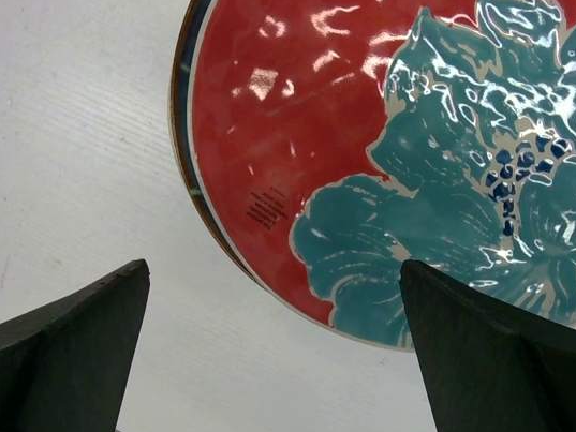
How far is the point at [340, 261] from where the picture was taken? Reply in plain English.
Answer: It's roughly 20.8 centimeters from the lens.
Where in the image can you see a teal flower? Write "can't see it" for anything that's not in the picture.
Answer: [412, 149]
